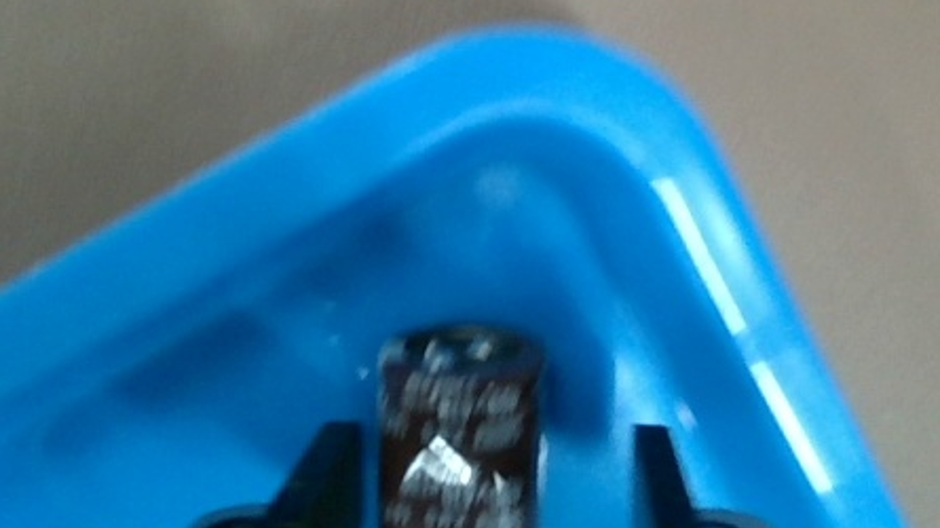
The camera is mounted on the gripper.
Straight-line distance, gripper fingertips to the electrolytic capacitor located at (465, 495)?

About 36 millimetres from the electrolytic capacitor located at (465, 495).

